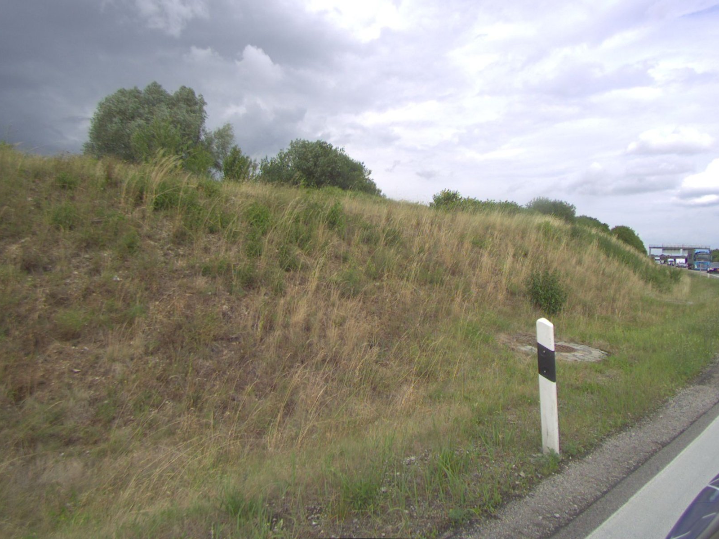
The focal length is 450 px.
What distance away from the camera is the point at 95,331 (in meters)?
5.27

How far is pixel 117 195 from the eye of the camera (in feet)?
24.1

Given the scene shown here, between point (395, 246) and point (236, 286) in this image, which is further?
point (395, 246)

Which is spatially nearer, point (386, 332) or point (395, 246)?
point (386, 332)

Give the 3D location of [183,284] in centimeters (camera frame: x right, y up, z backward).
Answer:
(-252, -21, -641)

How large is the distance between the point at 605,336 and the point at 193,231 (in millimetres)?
8303

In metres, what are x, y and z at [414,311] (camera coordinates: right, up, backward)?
(1.05, -0.78, -8.54)

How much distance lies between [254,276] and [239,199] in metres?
2.44

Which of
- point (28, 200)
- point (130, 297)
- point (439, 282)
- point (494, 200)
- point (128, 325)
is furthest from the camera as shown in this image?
point (494, 200)

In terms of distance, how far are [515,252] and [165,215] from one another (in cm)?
1130

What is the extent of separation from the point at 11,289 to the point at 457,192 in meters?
45.7

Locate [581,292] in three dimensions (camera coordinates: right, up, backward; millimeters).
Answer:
(7321, -735, -14660)

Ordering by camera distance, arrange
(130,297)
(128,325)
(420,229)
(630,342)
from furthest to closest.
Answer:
(420,229) → (630,342) → (130,297) → (128,325)

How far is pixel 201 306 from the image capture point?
6191 millimetres

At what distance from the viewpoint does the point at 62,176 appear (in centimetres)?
711

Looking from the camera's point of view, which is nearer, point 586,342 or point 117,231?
point 117,231

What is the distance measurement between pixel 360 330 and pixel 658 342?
587 centimetres

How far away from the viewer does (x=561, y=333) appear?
9.35 m

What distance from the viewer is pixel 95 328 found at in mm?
5279

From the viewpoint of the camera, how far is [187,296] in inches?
240

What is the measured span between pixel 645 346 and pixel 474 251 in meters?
5.27

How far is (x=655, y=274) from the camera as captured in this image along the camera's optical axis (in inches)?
991

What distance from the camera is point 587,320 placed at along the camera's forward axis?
1124 cm
